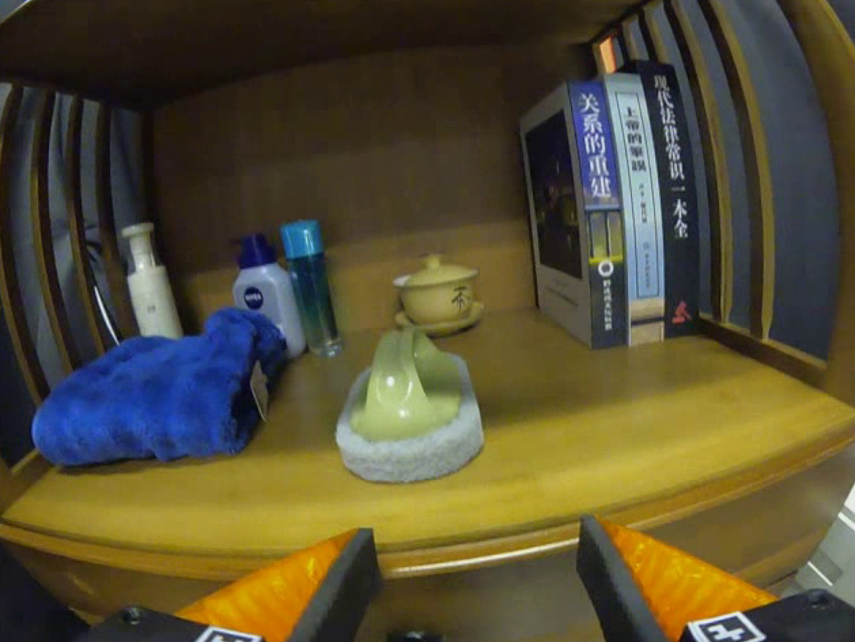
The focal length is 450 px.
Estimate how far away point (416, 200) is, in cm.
46.3
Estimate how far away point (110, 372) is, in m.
0.254
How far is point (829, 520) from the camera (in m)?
0.198
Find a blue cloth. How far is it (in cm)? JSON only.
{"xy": [159, 401], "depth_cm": 21.4}
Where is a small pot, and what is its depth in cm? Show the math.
Position in the image: (437, 293)
Opposite edges: (403, 303), (476, 275)
Apparent span = √((476 − 403)² + (303 − 275)²) = 78 px
Physical span ≈ 7.7 cm
Distance = focal length × physical span ÷ apparent span = 450 × 7.7 ÷ 78 = 44.4 cm
